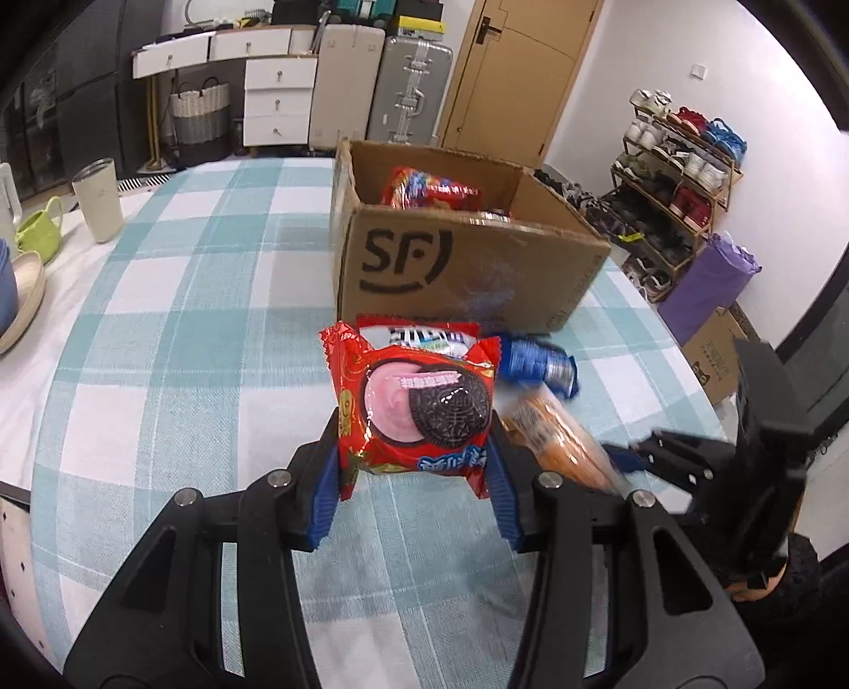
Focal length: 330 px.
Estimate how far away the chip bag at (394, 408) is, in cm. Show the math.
True size ≈ 5.0 cm
Edge pixels: (339, 410), (491, 407)
Size in pixels = √((491 - 339)² + (410 - 407)²) = 152 px
Distance = focal length × true size / size in pixels = 330 × 5.0 / 152 = 10.9 cm
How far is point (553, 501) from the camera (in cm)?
6.5
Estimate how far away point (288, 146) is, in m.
1.789
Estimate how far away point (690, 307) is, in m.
1.435
